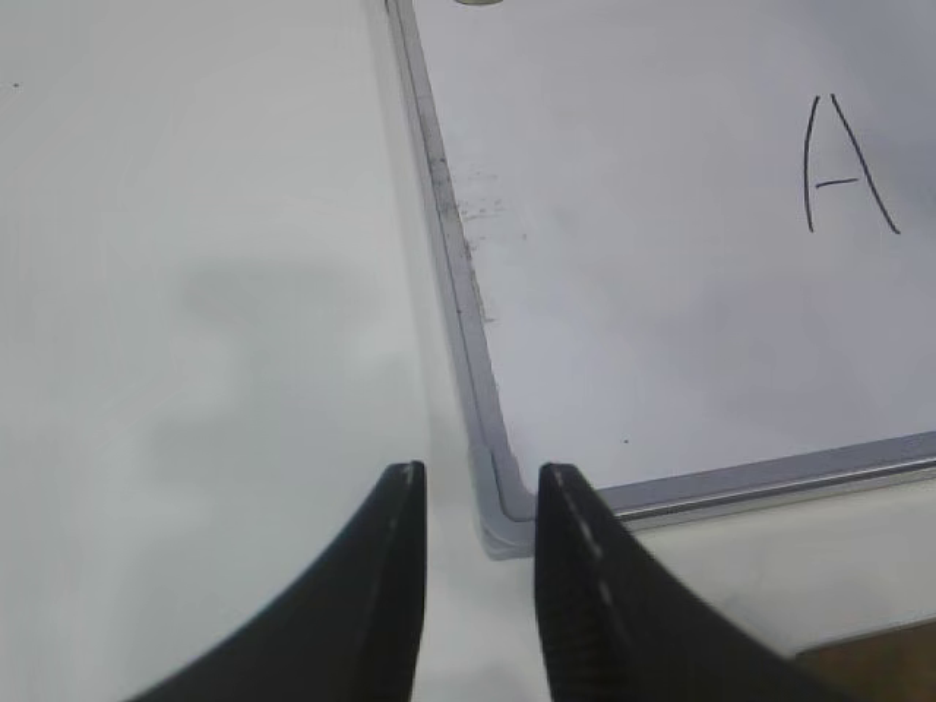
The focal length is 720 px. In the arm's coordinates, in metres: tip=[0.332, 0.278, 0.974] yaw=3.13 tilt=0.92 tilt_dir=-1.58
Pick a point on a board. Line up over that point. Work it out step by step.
Board: at (658, 293)
Spot straight below the gripper: (475, 661)
Gap right in the picture: about 0.093 m
Gap up in the picture: about 0.169 m
Picture right, in the arm's axes = (cos(yaw), sin(yaw)) = (cos(3.13), sin(3.13)) = (-1.000, 0.012)
Picture up, in the arm's axes = (-sin(yaw), cos(yaw)) = (-0.012, -1.000)
Move = gap right * picture right + gap up * picture up = 0.093 * (-1.000, 0.012) + 0.169 * (-0.012, -1.000) = (-0.095, -0.168) m
Goal = tip + move = (0.332, 0.278) + (-0.095, -0.168) = (0.237, 0.110) m
Distance to move = sqrt((-0.095)^2 + (-0.168)^2) = 0.193 m
Lined up to begin with (within 0.02 m)? 0.193 >= 0.02, so no
